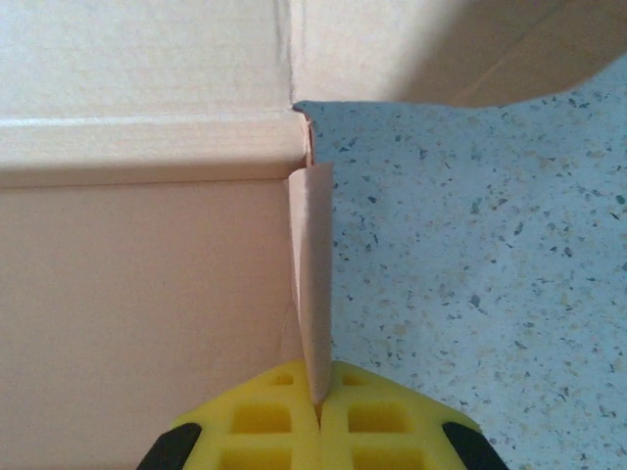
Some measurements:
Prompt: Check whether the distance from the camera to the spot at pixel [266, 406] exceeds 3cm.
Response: Yes

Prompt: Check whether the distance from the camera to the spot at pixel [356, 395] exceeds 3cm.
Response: Yes

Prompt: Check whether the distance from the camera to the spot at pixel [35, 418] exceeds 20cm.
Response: No

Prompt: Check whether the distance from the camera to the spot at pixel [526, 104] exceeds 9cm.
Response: Yes

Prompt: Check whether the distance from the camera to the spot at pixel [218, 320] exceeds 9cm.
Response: Yes

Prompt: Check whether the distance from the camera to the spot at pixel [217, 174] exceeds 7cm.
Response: Yes

